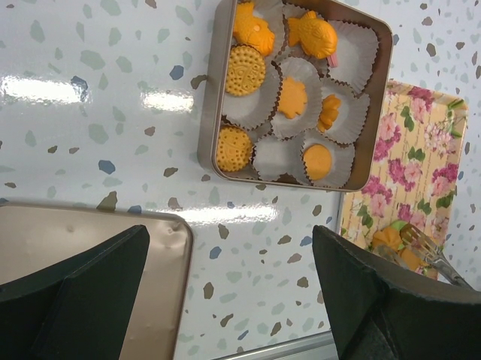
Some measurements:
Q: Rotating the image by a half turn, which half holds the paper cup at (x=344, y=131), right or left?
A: left
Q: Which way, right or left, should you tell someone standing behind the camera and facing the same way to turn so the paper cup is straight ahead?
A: right
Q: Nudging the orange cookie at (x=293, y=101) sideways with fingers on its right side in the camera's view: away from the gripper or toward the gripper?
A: toward the gripper
